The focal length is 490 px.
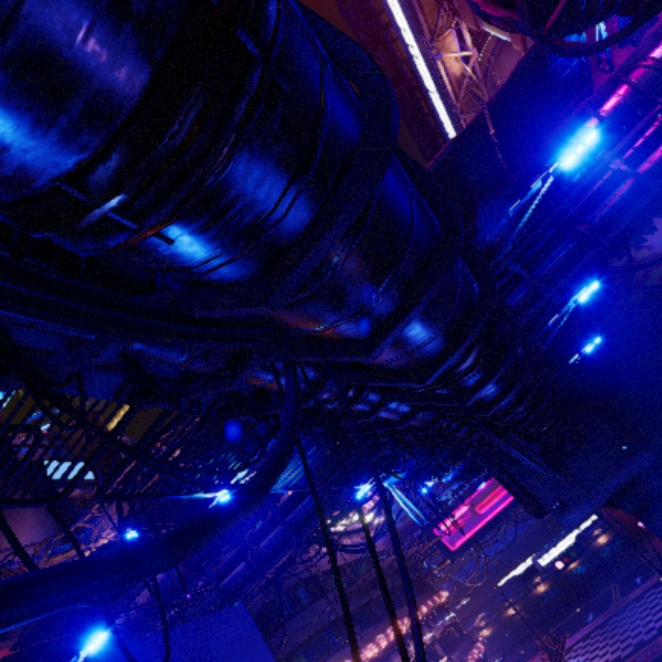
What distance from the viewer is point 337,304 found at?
12.1 feet

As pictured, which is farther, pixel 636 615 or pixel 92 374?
pixel 636 615

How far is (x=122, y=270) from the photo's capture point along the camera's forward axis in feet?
11.6

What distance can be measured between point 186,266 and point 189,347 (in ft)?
1.55

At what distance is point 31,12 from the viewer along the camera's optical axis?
1.53m

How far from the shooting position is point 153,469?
376cm

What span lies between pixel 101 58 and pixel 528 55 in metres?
18.8

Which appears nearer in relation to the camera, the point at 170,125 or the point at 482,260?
the point at 170,125

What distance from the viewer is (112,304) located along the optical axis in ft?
8.64

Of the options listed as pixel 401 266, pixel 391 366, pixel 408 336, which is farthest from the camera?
pixel 391 366

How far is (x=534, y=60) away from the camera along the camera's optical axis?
17555mm

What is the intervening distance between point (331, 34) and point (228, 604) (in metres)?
24.8

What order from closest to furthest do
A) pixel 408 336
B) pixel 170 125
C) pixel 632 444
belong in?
1. pixel 170 125
2. pixel 408 336
3. pixel 632 444

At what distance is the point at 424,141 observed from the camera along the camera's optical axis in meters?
60.2

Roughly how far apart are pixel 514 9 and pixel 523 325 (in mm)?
11134

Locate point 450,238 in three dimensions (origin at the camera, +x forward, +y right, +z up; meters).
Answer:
(4.08, 0.96, 0.73)

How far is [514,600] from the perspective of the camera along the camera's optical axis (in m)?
64.1

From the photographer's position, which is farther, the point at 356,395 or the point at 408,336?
the point at 356,395

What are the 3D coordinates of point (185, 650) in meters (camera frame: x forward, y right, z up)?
(16.48, -5.28, -11.57)

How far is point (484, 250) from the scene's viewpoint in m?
21.0

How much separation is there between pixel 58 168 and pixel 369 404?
628 centimetres

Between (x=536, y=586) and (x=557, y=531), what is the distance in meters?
9.21

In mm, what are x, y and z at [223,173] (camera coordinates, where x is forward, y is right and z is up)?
(2287, -501, 714)
